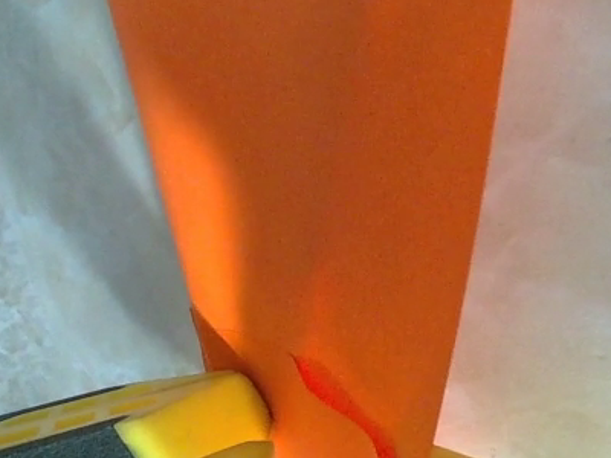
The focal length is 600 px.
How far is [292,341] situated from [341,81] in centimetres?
5.5

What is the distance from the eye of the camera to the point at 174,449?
11.6 cm

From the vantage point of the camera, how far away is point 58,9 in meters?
0.162

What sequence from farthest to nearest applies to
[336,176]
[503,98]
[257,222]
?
[257,222] → [336,176] → [503,98]

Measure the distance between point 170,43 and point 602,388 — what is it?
3.77 inches

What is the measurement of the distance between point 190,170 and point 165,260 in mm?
42

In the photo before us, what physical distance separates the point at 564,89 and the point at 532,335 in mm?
35

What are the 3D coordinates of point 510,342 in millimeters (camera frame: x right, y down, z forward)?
(31, 17, 87)

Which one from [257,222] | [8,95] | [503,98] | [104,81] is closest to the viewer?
[503,98]

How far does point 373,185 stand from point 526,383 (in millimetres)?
38

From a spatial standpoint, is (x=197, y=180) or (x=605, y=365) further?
(x=197, y=180)

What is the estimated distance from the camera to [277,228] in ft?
0.373

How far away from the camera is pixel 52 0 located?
16.4 cm

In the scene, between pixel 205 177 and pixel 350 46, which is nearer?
pixel 350 46

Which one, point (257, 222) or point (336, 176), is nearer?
point (336, 176)

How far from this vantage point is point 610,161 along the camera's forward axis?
0.226 feet

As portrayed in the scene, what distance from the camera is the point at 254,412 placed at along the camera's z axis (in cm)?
13.4

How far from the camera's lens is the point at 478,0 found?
73 millimetres

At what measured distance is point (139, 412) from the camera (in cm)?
11.9

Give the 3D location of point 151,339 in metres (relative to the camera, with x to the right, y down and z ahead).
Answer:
(-0.047, 0.034, 0.187)

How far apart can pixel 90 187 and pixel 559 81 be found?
149 mm

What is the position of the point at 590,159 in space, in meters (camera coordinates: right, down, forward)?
(0.034, -0.008, 0.071)

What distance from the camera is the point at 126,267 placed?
185 millimetres
